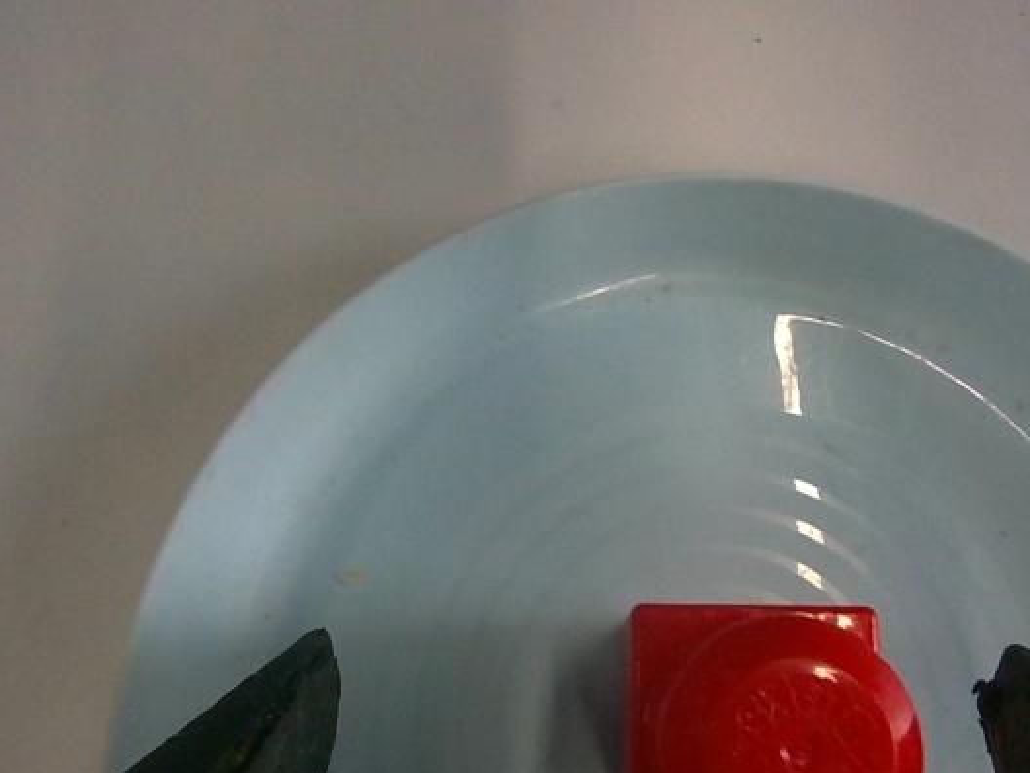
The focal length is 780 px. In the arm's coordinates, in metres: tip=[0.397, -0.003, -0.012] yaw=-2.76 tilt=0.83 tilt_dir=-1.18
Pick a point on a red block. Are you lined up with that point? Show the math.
Red block: pixel (773, 752)
Going straight down, the gripper lands at: (661, 658)
Gap right in the image ~ 0.009 m
Gap up in the image ~ -0.011 m
Image right, in the arm's axes = (cos(yaw), sin(yaw)) = (cos(-2.76), sin(-2.76)) = (-0.928, -0.372)
Image up, in the arm's axes = (-sin(yaw), cos(yaw)) = (0.372, -0.928)
Move = gap right * image right + gap up * image up = 0.009 * (-0.928, -0.372) + (-0.011) * (0.372, -0.928) = (-0.012, 0.007) m
Target = tip + move = (0.397, -0.003) + (-0.012, 0.007) = (0.385, 0.004) m
Length of the move = sqrt((-0.012)**2 + 0.007**2) = 0.014 m
Lined up (within 0.02 m)? 0.014 < 0.02, so yes
